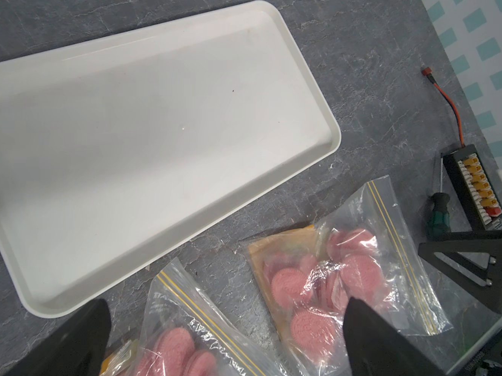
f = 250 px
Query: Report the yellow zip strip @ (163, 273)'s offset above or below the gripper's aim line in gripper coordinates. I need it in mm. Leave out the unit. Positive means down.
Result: 96
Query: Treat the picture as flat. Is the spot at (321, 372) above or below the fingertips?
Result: below
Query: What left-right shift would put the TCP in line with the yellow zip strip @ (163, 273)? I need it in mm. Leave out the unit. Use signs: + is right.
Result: -55
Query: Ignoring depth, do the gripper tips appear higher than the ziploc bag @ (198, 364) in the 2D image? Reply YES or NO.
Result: YES
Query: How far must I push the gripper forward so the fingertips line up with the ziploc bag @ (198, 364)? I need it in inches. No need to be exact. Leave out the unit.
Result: 3
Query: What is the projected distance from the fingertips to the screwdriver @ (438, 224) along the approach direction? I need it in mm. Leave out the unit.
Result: 246
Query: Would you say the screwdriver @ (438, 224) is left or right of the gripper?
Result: right
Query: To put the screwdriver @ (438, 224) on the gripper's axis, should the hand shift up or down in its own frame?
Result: down
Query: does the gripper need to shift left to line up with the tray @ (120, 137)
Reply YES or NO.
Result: YES
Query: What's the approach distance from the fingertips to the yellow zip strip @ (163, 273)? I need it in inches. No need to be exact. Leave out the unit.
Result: 4
